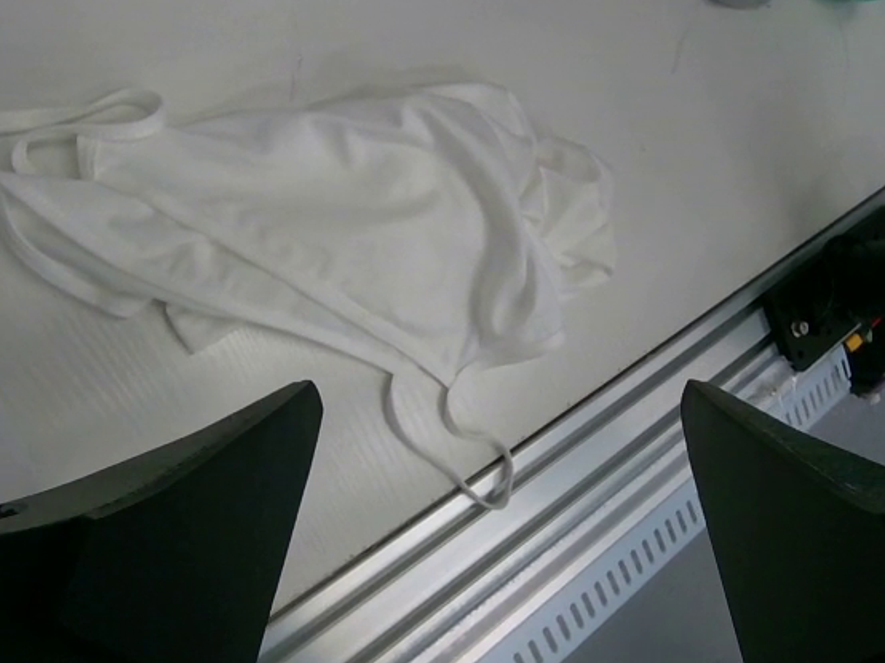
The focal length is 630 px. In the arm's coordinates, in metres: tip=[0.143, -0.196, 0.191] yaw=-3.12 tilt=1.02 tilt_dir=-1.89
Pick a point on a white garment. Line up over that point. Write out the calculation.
White garment: at (408, 230)
Going straight down, the gripper lands at: (325, 368)
Error right in the image ~ 0.033 m
Error up in the image ~ 0.068 m
Image right, in the arm's axes = (cos(yaw), sin(yaw)) = (cos(-3.12), sin(-3.12)) = (-1.000, -0.022)
Image up, in the arm's axes = (-sin(yaw), cos(yaw)) = (0.022, -1.000)
Move = error right * image right + error up * image up = 0.033 * (-1.000, -0.022) + 0.068 * (0.022, -1.000) = (-0.032, -0.069) m
New position = tip + move = (0.143, -0.196) + (-0.032, -0.069) = (0.111, -0.265) m
Distance to move = sqrt((-0.032)**2 + (-0.069)**2) = 0.076 m
Lined up before moving (within 0.02 m)? 0.076 >= 0.02, so no
